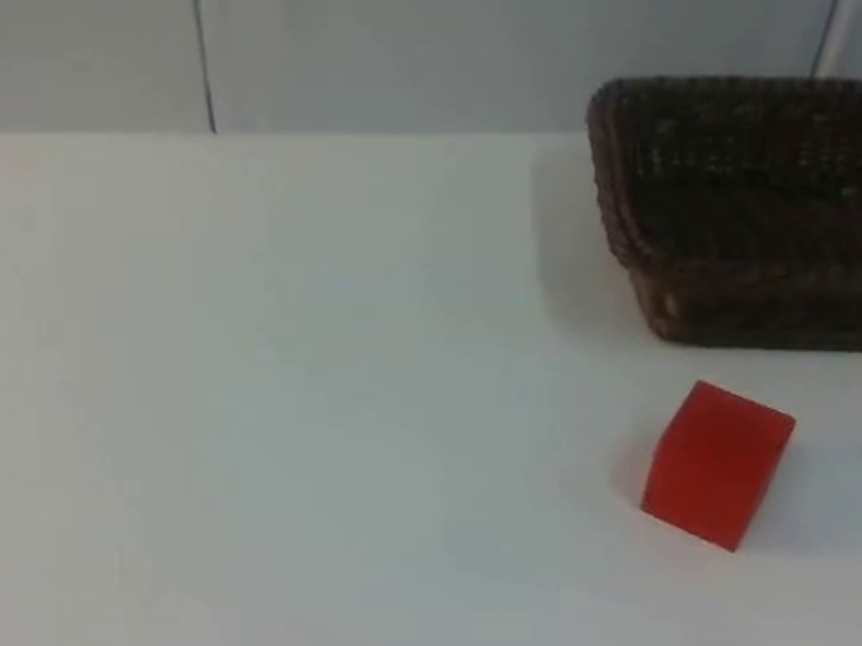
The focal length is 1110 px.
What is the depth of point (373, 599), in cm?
50.4
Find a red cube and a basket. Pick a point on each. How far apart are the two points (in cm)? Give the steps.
Red cube: at (719, 452), depth ≈ 50.1 cm
Basket: at (779, 211), depth ≈ 68.3 cm
Gap in the image plane ≈ 16.8 cm
Depth gap = 68.3 - 50.1 = 18.2 cm
Total distance = √(gap in the image plane² + depth gap²) = √(16.8² + 18.2²) = 24.8 cm
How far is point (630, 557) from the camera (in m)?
0.523
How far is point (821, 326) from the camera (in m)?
0.594
